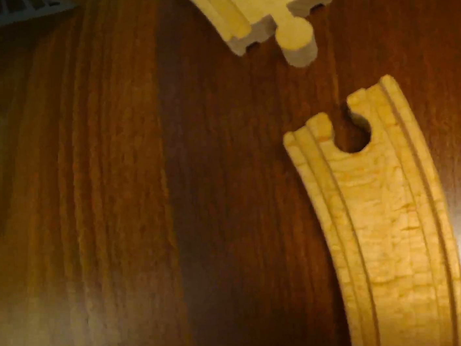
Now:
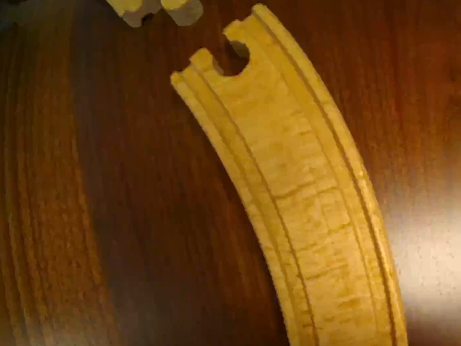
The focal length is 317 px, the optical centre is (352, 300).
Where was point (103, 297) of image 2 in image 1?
[186, 334]
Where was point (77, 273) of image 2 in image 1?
[160, 307]
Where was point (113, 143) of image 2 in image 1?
[211, 184]
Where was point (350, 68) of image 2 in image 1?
out of view
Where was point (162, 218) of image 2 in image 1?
[259, 269]
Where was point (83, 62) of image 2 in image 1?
[174, 81]
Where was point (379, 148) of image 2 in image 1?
out of view
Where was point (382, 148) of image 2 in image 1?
out of view
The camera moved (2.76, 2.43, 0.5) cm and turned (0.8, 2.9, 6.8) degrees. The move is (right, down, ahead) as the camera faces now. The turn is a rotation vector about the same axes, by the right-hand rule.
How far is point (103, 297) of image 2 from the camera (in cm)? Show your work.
In image 1: (186, 334)
Lens distortion: too large to triangulate
Depth by eye ≈ 11.4 cm
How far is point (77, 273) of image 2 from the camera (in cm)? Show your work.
In image 1: (160, 307)
Lens distortion: too large to triangulate
Depth by eye ≈ 11.2 cm
